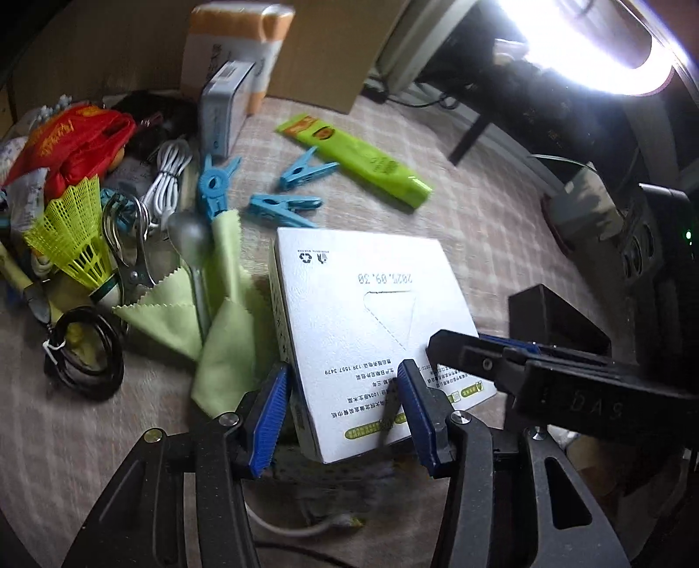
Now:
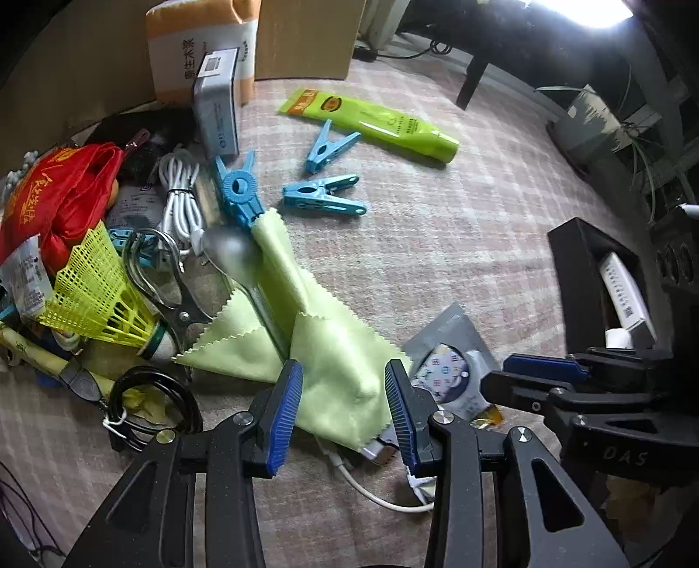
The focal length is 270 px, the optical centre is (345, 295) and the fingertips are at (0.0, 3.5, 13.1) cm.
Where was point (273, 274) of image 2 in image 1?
[217, 265]
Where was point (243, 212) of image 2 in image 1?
[209, 206]
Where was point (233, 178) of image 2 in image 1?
[212, 175]
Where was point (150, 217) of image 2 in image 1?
[138, 189]
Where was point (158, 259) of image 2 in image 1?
[132, 226]
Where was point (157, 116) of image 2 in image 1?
[175, 104]
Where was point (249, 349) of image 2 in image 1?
[175, 320]
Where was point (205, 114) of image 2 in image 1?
[206, 114]
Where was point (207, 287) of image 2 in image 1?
[164, 262]
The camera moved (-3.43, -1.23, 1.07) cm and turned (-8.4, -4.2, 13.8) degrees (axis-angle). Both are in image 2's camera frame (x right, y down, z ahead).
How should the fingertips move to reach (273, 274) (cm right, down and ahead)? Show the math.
Match in image 1: (217, 265)
Lens distortion: too large to triangulate
Estimated depth ≈ 14.3 cm
Right of the camera = (x - centre x) * depth / focal length = (273 - 345) * 14.3 / 270 = -3.8 cm
Down from the camera = (y - centre y) * depth / focal length = (274 - 295) * 14.3 / 270 = -1.1 cm
Offset = (right, down, depth) - fingertips = (-3.8, -1.1, 14.3) - (0.0, 3.5, 13.1) = (-3.8, -4.6, 1.2) cm
Between the fingers? no
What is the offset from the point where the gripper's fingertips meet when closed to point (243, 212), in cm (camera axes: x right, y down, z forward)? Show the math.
Match in image 1: (209, 206)
Lens distortion: too large to triangulate
Estimated depth ≈ 14.3 cm
Right of the camera ≈ -5.9 cm
Down from the camera ≈ -4.8 cm
Offset = (right, down, depth) - fingertips = (-5.9, -4.8, 14.3) - (0.0, 3.5, 13.1) = (-5.9, -8.3, 1.2) cm
Between the fingers? no
